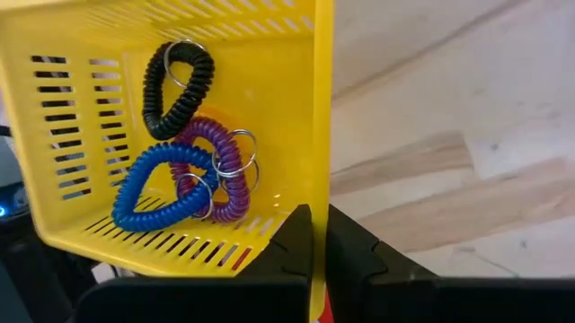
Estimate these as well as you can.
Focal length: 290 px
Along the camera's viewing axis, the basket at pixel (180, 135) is 156 mm out.
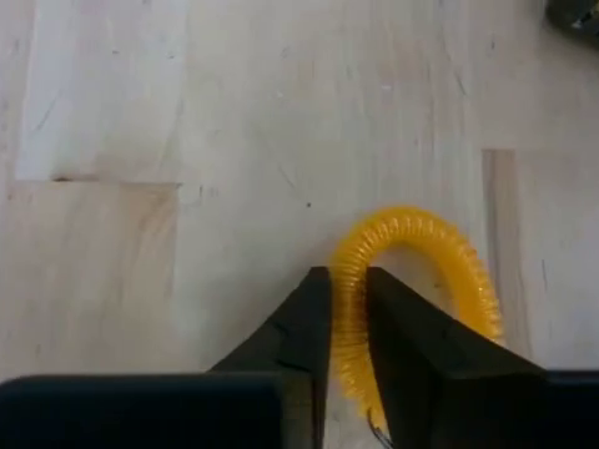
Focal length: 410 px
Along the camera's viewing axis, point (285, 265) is 101 mm out.
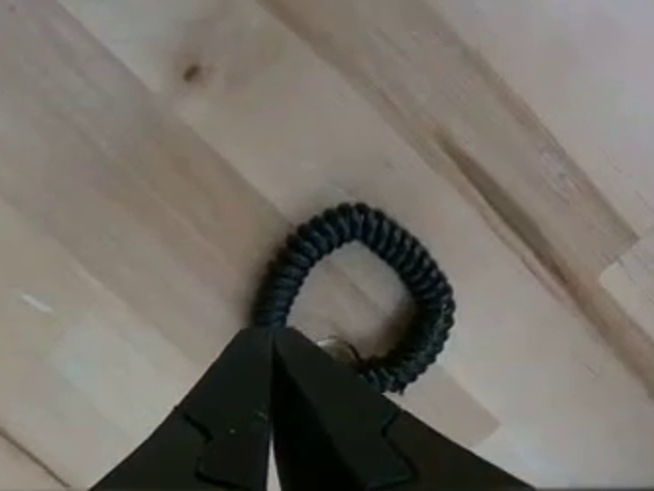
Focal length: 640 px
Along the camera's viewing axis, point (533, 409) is 181 mm out.
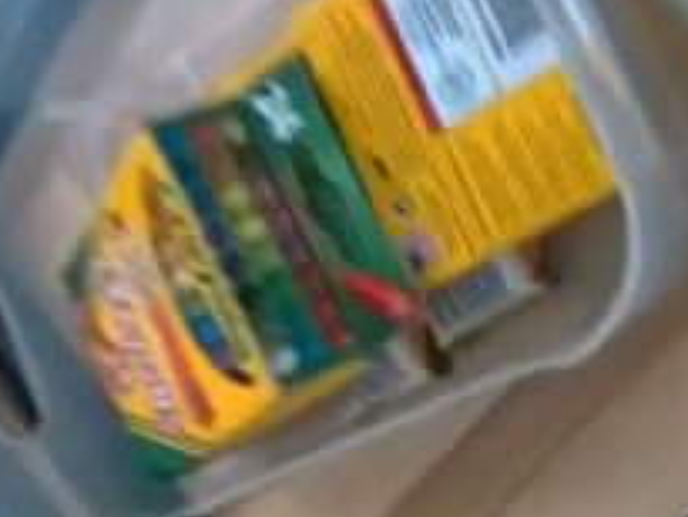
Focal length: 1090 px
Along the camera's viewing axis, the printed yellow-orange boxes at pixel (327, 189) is 262 mm out.
